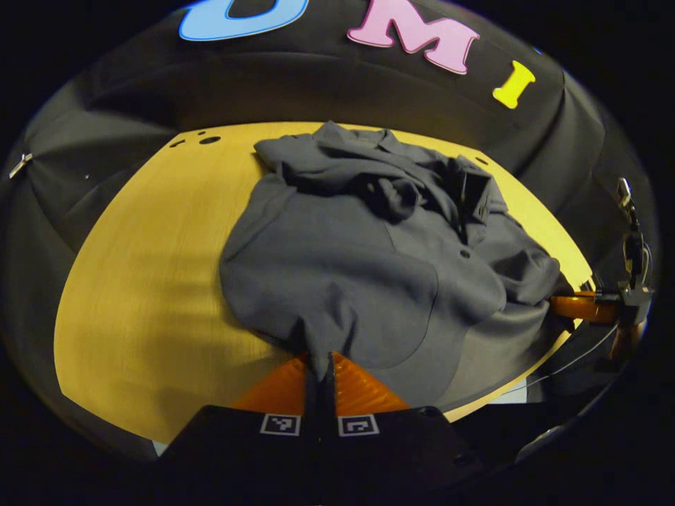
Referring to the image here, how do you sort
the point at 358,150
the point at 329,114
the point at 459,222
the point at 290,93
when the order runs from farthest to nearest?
the point at 329,114, the point at 290,93, the point at 358,150, the point at 459,222

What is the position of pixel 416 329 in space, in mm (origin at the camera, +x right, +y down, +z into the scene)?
(70, 75, 176)

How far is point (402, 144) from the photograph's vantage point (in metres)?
0.47

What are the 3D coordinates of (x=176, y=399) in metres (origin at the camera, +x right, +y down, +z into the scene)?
(-0.127, 0.135, 0.108)

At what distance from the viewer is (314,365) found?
11.7 centimetres

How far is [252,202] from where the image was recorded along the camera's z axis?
10.26 inches

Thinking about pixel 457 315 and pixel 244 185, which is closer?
pixel 457 315

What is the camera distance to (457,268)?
21.1 centimetres

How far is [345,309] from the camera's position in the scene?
0.18m

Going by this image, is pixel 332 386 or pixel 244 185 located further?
pixel 244 185

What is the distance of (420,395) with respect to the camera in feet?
0.44

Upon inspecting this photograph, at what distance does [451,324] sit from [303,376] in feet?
0.47

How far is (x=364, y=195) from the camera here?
11.26 inches

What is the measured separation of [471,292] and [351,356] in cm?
13.2

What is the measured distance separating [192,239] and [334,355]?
0.21 m

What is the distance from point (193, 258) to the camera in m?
0.20

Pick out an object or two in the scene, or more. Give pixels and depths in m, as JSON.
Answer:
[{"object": "dark grey buttoned shirt", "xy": [364, 253], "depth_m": 0.210}, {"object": "yellow wooden table", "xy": [145, 268], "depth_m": 0.183}]

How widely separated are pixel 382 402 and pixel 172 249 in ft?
0.85
